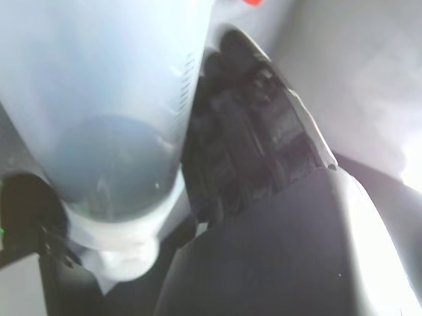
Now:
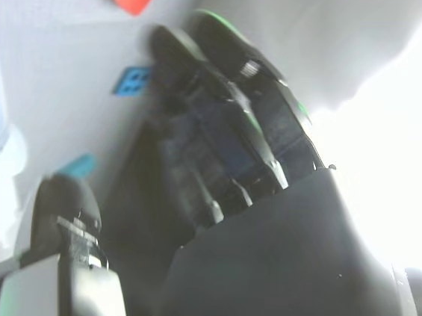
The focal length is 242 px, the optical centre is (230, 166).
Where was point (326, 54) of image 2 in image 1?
out of view
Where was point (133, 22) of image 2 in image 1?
[245, 21]
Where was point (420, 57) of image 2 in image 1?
out of view
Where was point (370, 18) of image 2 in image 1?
out of view
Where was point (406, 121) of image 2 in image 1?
out of view
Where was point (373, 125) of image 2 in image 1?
out of view
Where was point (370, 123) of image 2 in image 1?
out of view
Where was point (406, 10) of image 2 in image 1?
out of view
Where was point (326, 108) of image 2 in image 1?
out of view
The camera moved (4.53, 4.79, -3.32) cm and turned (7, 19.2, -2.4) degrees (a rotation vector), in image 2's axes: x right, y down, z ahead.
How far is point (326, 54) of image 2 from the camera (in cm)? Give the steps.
Match in image 1: out of view, so can't triangulate
Depth by eye ≈ 36.0 cm
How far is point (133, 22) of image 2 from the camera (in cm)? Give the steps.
Match in image 1: (245, 21)
Lens distortion: small
Corrected for the turn = (245, 21) rotated by (-7, -19.2, 2.4) degrees = (169, 54)
Shift in x = 169 - 133 = 36 px
Pixels from centre = 169 - 230 = -61 px
Depth = (focal length · move right - pixels from centre · move ahead) / shift = (242 · 4.53 - (-61) · (-3.32)) / 36 = (1096.26 - 202.52) / 36 = 893.74 / 36 = 24.8 cm
